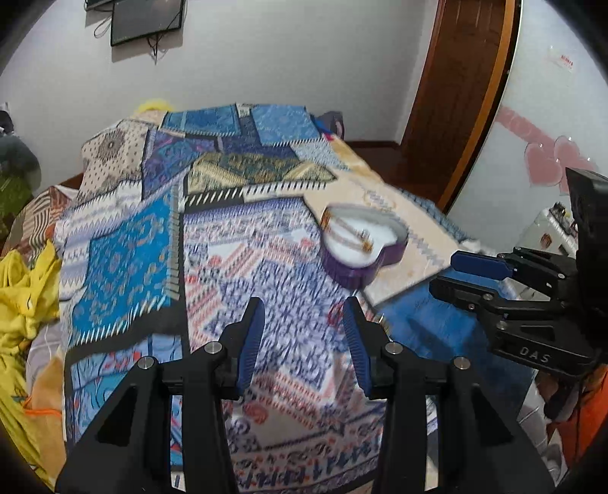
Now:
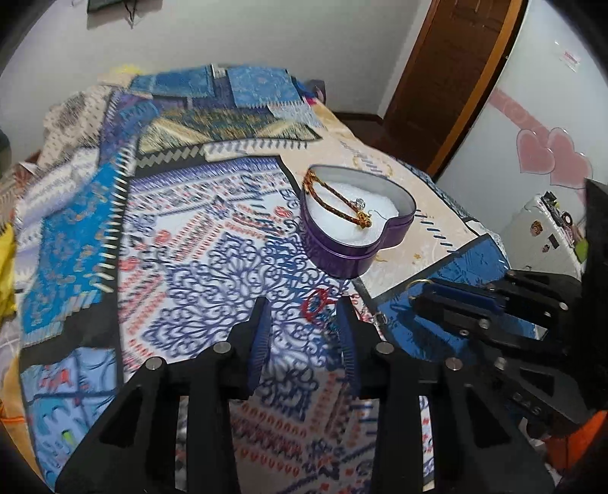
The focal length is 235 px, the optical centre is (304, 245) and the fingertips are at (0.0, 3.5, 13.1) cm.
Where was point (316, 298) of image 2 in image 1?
[332, 303]
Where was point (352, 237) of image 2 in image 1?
[359, 259]
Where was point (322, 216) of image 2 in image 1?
[336, 244]
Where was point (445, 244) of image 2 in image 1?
[436, 262]
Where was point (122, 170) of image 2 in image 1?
[174, 207]
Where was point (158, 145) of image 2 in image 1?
[202, 187]
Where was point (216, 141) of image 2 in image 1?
[251, 184]
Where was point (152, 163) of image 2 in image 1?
[198, 202]
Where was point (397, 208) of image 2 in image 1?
[396, 235]
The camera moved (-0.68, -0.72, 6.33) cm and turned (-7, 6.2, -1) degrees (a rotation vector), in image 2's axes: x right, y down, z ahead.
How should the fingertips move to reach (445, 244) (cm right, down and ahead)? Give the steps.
In image 1: (436, 262)
Lens distortion: large, but it has little effect on this depth
Without the rotation = (436, 262) rotated by (7, -6.2, 1) degrees = (404, 235)
Disparity in x = 404 − 445 = -41 px
Pixels from centre = 404 − 304 = 100 px
Depth = (focal length × move right − pixels from centre × move ahead) / disparity = (235 × (-0.68) − 100 × 6.33) / (-41) = (-159.8 − 633) / (-41) = -792.8 / (-41) = 19.3 cm
Right of the camera ≈ 13.4 cm
Down from the camera ≈ -0.1 cm
From the fingertips = (right, down, depth) − fingertips = (13.4, -0.1, 19.3) − (0.0, 3.5, 13.1) = (13.4, -3.6, 6.2) cm
If I closed now, would that point be between the fingertips? no
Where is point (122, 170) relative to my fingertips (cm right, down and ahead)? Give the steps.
In image 1: (174, 207)
Lens distortion: too large to triangulate
Depth by eye ≈ 18.4 cm
Right of the camera ≈ -19.4 cm
Down from the camera ≈ -8.0 cm
From the fingertips = (right, down, depth) − fingertips = (-19.4, -8.0, 18.4) − (0.0, 3.5, 13.1) = (-19.4, -11.5, 5.3) cm
If I closed now, would that point be between the fingertips? no
